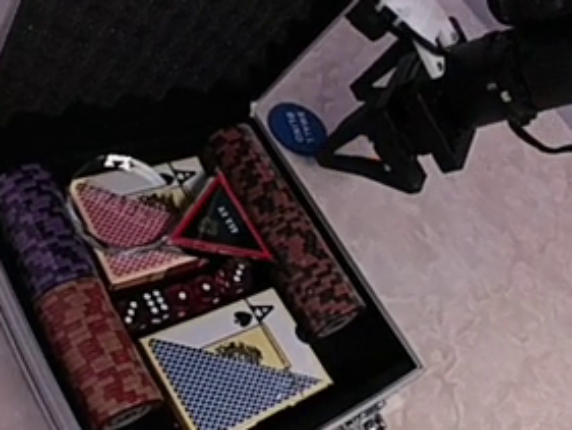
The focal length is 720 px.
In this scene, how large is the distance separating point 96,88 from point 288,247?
14.1cm

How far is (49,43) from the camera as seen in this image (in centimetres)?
29.6

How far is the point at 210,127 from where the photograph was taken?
0.448 m

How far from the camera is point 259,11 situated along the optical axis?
14.10 inches

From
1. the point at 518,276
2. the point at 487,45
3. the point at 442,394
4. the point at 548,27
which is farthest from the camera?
the point at 518,276

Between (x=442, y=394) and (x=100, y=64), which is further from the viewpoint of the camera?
(x=442, y=394)

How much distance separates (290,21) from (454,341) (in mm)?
246

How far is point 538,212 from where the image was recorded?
0.621 meters

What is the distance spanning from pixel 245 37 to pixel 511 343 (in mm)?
298

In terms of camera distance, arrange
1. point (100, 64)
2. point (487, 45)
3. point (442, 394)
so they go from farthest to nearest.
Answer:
point (442, 394) → point (487, 45) → point (100, 64)

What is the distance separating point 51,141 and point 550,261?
1.371ft

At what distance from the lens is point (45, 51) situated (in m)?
0.301

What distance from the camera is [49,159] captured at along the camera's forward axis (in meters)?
0.378

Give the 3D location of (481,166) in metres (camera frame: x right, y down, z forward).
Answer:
(0.174, -0.043, 0.625)

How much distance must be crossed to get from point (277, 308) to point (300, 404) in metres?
0.058

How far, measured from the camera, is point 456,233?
0.553 meters

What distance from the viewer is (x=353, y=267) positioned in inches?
17.27

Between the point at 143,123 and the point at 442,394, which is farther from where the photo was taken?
the point at 442,394

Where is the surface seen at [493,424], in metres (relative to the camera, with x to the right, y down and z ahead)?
(0.136, 0.142, 0.454)

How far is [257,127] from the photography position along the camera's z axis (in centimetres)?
46.9

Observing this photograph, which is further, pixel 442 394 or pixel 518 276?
pixel 518 276

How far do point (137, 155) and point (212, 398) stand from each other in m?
0.149

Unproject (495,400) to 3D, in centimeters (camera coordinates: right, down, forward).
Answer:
(14.2, 12.8, 46.9)
